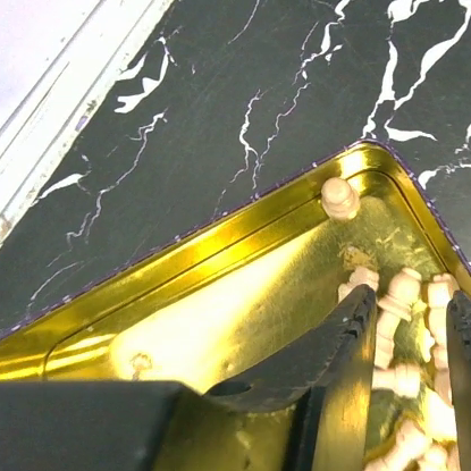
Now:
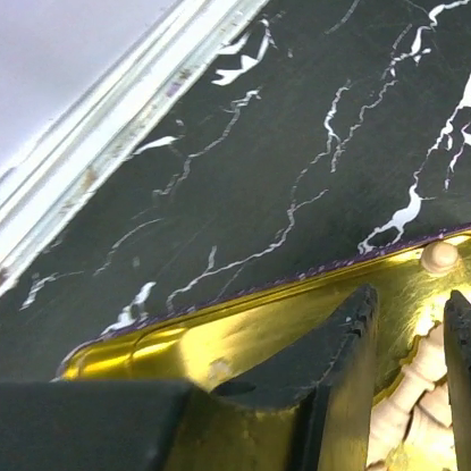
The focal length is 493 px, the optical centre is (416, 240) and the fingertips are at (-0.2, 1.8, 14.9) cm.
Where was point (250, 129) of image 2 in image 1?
[160, 156]
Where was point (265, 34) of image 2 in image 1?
[164, 53]
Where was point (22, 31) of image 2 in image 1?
out of view
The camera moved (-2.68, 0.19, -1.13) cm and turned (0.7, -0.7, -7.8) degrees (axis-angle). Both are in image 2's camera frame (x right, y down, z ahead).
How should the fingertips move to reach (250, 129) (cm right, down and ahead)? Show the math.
In image 1: (160, 156)
Lens distortion: small
Without the rotation = (160, 156) rotated by (-0.7, 0.7, 7.8) degrees = (181, 129)
Parallax in x = 181 − 250 = -69 px
Pixels from centre = 181 − 416 = -235 px
Depth = (focal length × move right − pixels from centre × move ahead) ÷ parallax = (493 × (-2.68) − (-235) × (-1.13)) ÷ (-69) = (-1321.24 − 265.55) ÷ (-69) = -1586.79 ÷ (-69) = 23.0 cm
Right of the camera = (x − centre x) × depth ÷ focal length = (250 − 416) × 23.0 ÷ 493 = -7.7 cm
Down from the camera = (y − centre y) × depth ÷ focal length = (129 − 240) × 23.0 ÷ 493 = -5.2 cm
From the fingertips = (right, down, depth) − fingertips = (-7.7, -5.2, 23.0) − (-0.2, 1.8, 14.9) = (-7.5, -7.0, 8.1) cm
Would closing now pinch that exact spot? no
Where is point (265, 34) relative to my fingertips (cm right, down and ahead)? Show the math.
In image 1: (164, 53)
Lens distortion: small
Without the rotation = (164, 53) rotated by (-0.7, 0.7, 7.8) degrees = (200, 29)
Parallax in x = 200 − 265 = -65 px
Pixels from centre = 200 − 416 = -216 px
Depth = (focal length × move right − pixels from centre × move ahead) ÷ parallax = (493 × (-2.68) − (-216) × (-1.13)) ÷ (-65) = (-1321.24 − 244.08) ÷ (-65) = -1565.32 ÷ (-65) = 24.1 cm
Right of the camera ≈ -7.5 cm
Down from the camera ≈ -10.1 cm
From the fingertips = (right, down, depth) − fingertips = (-7.5, -10.1, 24.1) − (-0.2, 1.8, 14.9) = (-7.3, -11.9, 9.2) cm
Would closing now pinch that exact spot? no
